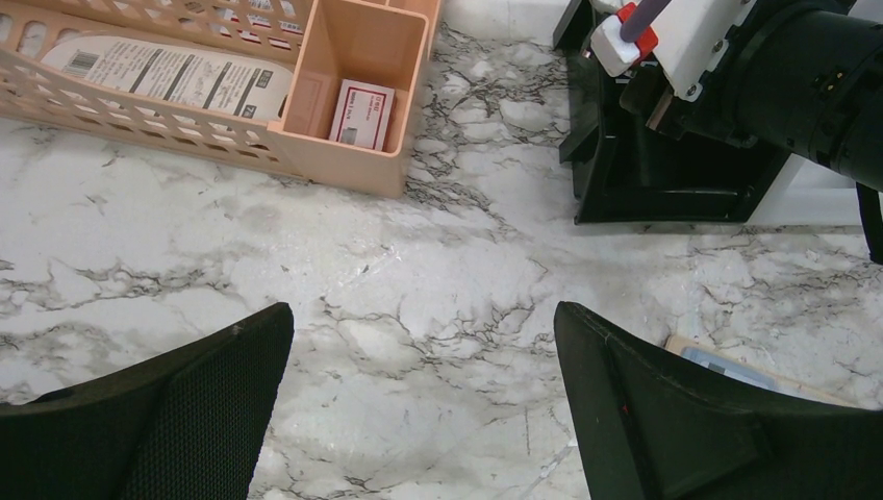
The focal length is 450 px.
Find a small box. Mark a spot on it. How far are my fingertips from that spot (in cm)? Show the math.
Where the fingertips would meet: at (423, 312), depth ~ 14.9 cm
Small box: at (359, 127), depth ~ 30.9 cm
Forward = object depth - fingertip depth = 30.9 - 14.9 = 16.0 cm
Right of the fingertips ~ -5.2 cm
Down from the fingertips ~ -10.6 cm
Straight-line distance = sqrt(forward**2 + right**2 + down**2) = sqrt(16.0**2 + (-5.2)**2 + (-10.6)**2) = 19.9 cm
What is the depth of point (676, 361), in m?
0.093
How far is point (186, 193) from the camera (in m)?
0.312
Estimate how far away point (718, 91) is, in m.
0.218
